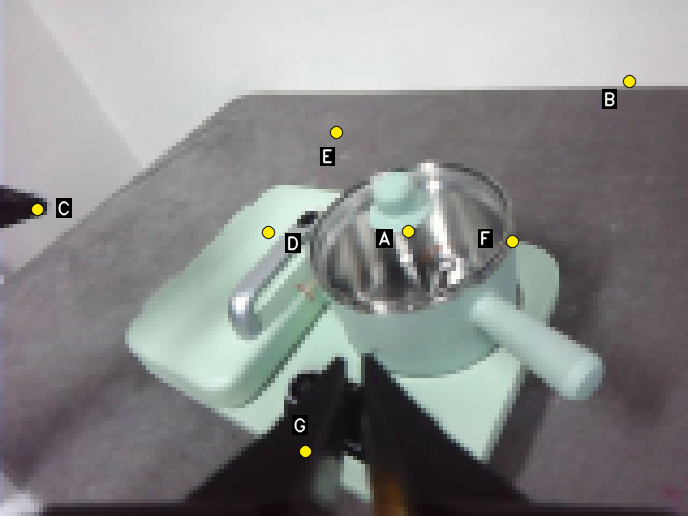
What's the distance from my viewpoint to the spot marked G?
Estimated at 78 mm.
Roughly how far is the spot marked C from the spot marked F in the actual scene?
roughly 336 mm
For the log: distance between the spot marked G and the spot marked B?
About 745 mm, straight-line.
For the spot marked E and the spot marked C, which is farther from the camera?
I'd go with the spot marked E.
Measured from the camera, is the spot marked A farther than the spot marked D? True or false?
false
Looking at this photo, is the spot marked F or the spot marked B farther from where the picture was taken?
I think the spot marked B.
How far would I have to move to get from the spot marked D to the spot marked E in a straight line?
Approximately 367 mm.
